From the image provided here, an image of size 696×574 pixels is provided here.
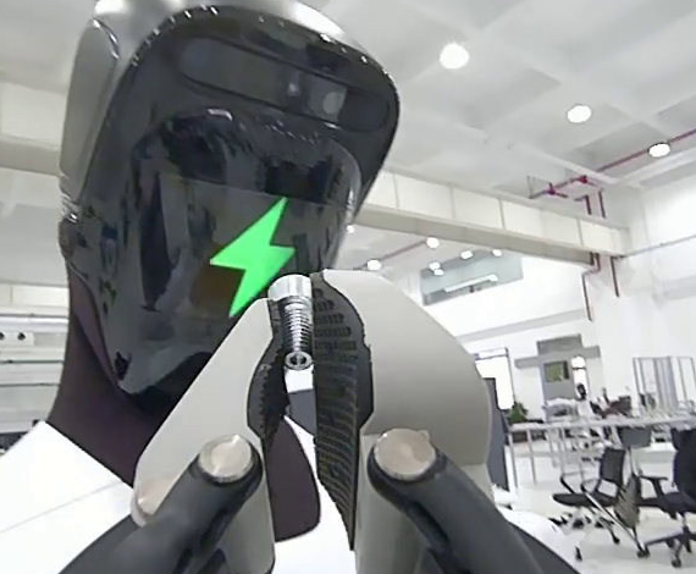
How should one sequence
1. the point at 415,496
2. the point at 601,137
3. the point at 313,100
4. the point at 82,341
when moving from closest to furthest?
the point at 415,496
the point at 313,100
the point at 82,341
the point at 601,137

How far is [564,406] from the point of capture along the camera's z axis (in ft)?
20.022

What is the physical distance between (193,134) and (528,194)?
307.23 inches

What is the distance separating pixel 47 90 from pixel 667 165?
22.228ft

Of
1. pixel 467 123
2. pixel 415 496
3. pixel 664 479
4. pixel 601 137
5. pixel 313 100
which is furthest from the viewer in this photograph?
pixel 601 137

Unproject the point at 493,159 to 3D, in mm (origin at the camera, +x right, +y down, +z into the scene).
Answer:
(1624, -1462, 6784)

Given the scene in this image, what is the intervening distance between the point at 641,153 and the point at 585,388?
2.978 metres

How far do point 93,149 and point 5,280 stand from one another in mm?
7162

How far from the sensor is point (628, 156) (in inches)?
279.88

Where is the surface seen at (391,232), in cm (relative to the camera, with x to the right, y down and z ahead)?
(42.4, -59.9, 663.7)

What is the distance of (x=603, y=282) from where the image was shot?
737.9 centimetres

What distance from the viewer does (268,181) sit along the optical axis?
30.2cm

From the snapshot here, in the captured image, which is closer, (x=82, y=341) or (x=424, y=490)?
(x=424, y=490)

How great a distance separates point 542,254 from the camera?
7136 millimetres

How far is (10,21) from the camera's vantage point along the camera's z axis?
4318 mm

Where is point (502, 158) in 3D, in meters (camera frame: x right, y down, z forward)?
(1.732, -1.484, 6.817)

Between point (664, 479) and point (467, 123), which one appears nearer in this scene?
point (664, 479)

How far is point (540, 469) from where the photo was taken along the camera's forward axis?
231.43 inches

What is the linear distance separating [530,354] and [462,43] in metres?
3.528

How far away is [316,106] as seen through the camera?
0.296 metres

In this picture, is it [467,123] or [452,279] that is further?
[452,279]

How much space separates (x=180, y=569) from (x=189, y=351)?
25.5cm

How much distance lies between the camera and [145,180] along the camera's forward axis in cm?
28.3
